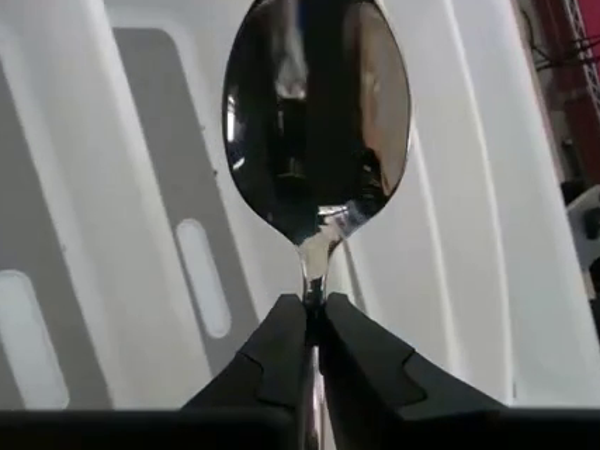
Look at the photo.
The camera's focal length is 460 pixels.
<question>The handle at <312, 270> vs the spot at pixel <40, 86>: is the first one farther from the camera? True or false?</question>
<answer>false</answer>
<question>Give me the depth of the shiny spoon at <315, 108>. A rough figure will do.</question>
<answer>9 cm</answer>
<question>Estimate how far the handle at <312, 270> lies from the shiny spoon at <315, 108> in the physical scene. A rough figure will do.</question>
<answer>3 cm</answer>
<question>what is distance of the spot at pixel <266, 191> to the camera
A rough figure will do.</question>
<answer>9 cm</answer>
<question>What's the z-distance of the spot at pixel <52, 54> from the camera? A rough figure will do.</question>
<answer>12 cm</answer>
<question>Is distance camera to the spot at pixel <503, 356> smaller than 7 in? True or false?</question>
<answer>false</answer>
